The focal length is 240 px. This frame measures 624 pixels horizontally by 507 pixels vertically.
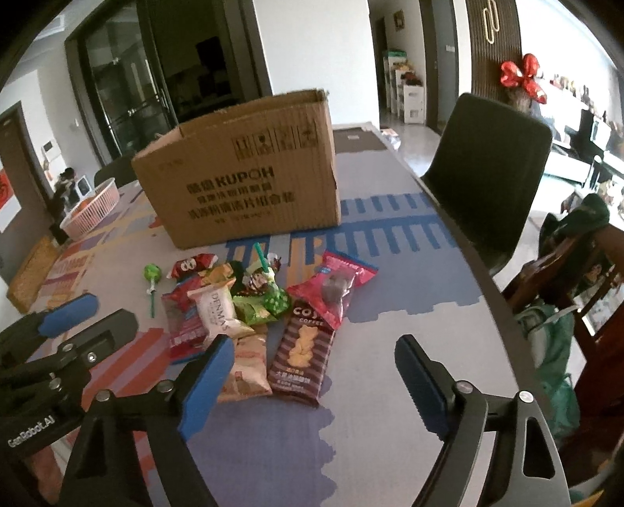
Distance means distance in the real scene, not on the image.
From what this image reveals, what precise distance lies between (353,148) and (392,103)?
374.2 centimetres

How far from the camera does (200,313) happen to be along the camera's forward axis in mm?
191

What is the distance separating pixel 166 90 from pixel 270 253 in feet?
5.64

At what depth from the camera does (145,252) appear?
333mm

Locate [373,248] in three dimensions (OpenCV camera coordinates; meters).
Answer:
(0.067, -0.005, 0.258)

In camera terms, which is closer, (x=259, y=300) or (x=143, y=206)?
(x=259, y=300)

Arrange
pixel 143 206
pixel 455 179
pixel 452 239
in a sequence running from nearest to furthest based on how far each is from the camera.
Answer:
pixel 452 239, pixel 143 206, pixel 455 179

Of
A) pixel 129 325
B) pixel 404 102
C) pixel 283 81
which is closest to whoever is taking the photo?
pixel 129 325

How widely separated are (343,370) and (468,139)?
701mm

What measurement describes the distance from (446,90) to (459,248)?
11.098 ft

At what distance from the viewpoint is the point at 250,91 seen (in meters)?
1.29

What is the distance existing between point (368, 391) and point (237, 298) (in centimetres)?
14.0

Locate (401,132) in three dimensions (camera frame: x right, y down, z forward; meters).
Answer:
(1.133, -1.573, 2.688)

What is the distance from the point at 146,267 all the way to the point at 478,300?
38.4cm

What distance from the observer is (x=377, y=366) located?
0.17 meters

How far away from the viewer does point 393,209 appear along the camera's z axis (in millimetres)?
303

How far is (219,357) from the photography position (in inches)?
3.58

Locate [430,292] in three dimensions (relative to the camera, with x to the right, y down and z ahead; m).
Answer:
(0.111, 0.035, 0.206)

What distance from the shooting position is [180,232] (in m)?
0.29

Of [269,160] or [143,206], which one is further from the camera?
[143,206]

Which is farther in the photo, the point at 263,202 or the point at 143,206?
the point at 143,206

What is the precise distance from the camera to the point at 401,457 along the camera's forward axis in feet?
0.37

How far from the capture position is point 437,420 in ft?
0.19
